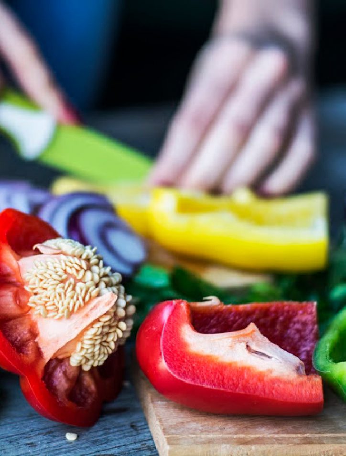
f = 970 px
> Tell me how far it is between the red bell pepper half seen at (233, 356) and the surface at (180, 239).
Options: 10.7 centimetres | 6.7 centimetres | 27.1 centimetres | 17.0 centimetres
17.0 centimetres
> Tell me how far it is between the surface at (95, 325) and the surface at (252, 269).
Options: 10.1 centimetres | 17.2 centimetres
17.2 centimetres
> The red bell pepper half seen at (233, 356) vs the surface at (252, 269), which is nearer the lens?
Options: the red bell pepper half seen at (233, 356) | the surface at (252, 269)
the red bell pepper half seen at (233, 356)
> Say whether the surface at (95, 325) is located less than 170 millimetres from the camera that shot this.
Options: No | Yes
No
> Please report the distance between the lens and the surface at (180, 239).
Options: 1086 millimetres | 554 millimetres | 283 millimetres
554 millimetres
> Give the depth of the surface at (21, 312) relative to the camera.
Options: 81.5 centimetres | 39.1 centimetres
39.1 centimetres
